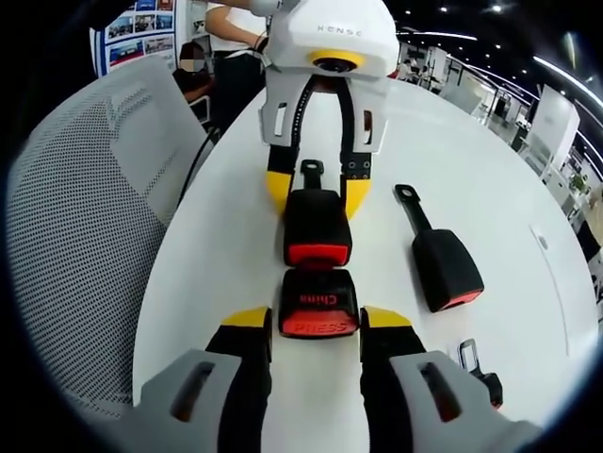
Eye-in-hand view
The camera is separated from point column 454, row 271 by 127 mm.
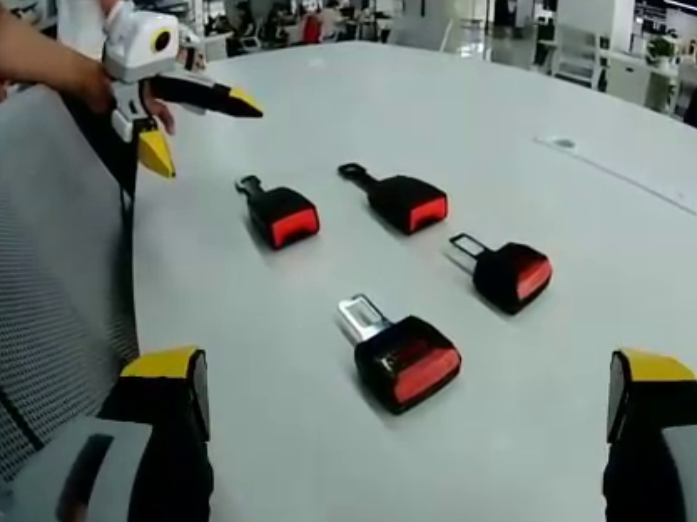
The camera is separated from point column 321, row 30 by 4416 mm.
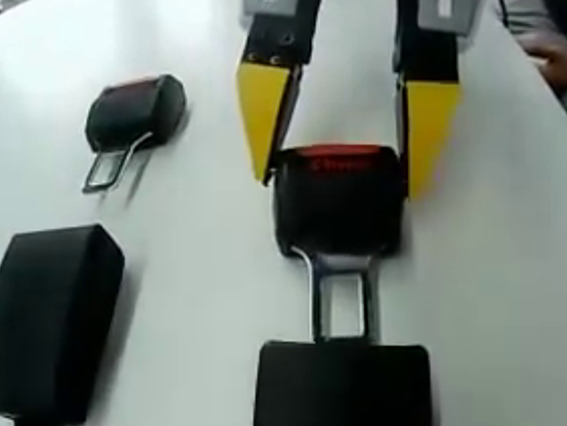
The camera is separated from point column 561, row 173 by 199 mm.
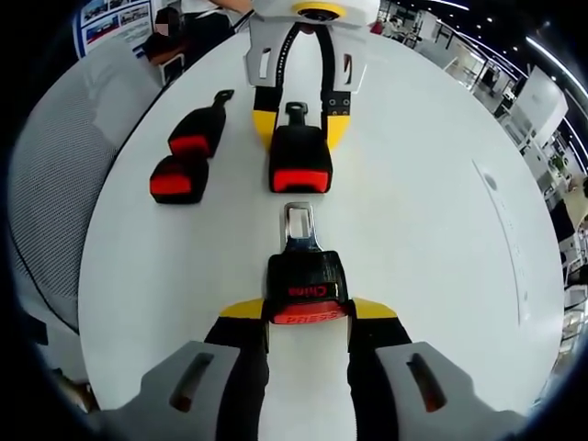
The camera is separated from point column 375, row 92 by 292 mm.
